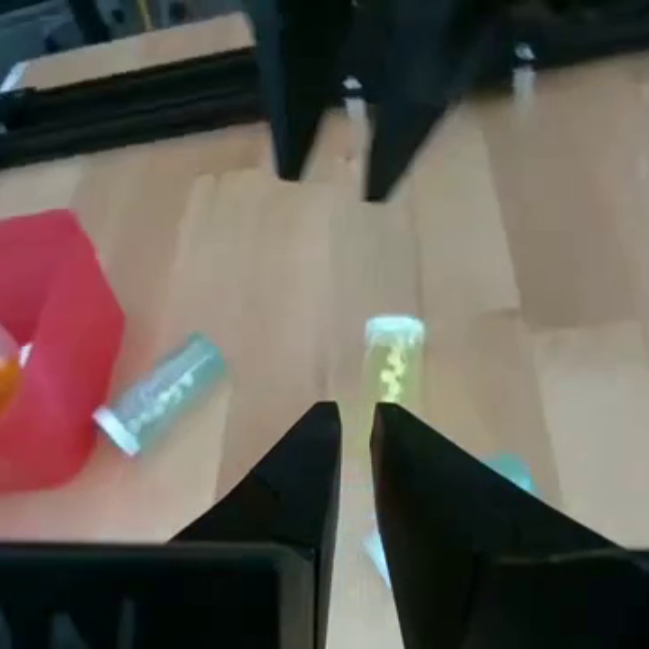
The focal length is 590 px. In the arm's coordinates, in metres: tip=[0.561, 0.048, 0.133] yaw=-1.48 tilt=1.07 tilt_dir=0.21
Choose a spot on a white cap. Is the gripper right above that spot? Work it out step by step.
White cap: at (105, 417)
Going straight down, the gripper lands at: (416, 617)
Offset right in the image ≈ -0.126 m
Offset up in the image ≈ 0.085 m
Image right, in the arm's axes = (cos(yaw), sin(yaw)) = (cos(-1.48), sin(-1.48)) = (0.091, -0.996)
Image up, in the arm's axes = (-sin(yaw), cos(yaw)) = (0.996, 0.091)
Move = offset right × image right + offset up × image up = -0.126 × (0.091, -0.996) + 0.085 × (0.996, 0.091) = (0.073, 0.133) m
Goal = tip + move = (0.561, 0.048) + (0.073, 0.133) = (0.634, 0.181) m
Distance to move = √(0.073² + 0.133²) = 0.152 m
Lined up (within 0.02 m)? 0.152 ≥ 0.02, so no
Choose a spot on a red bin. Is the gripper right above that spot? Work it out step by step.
Red bin: at (17, 264)
Going straight down, the gripper lands at: (416, 617)
Offset right in the image ≈ -0.177 m
Offset up in the image ≈ 0.163 m
Image right, in the arm's axes = (cos(yaw), sin(yaw)) = (cos(-1.48), sin(-1.48)) = (0.091, -0.996)
Image up, in the arm's axes = (-sin(yaw), cos(yaw)) = (0.996, 0.091)
Move = offset right × image right + offset up × image up = -0.177 × (0.091, -0.996) + 0.163 × (0.996, 0.091) = (0.146, 0.191) m
Goal = tip + move = (0.561, 0.048) + (0.146, 0.191) = (0.707, 0.239) m
Distance to move = √(0.146² + 0.191²) = 0.240 m
Lined up (within 0.02 m)? 0.240 ≥ 0.02, so no
